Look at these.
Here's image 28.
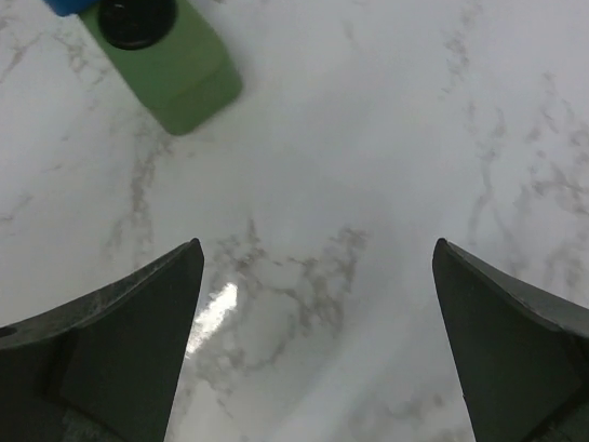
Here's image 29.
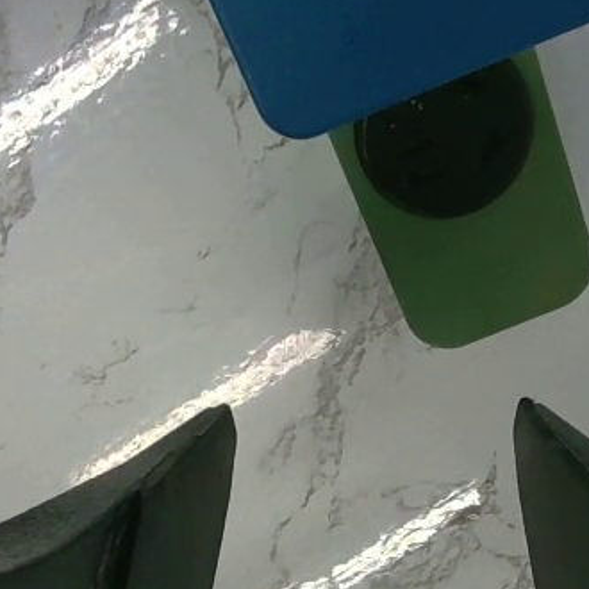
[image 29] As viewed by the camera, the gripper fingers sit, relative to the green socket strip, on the left.
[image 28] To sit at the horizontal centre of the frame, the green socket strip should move right.
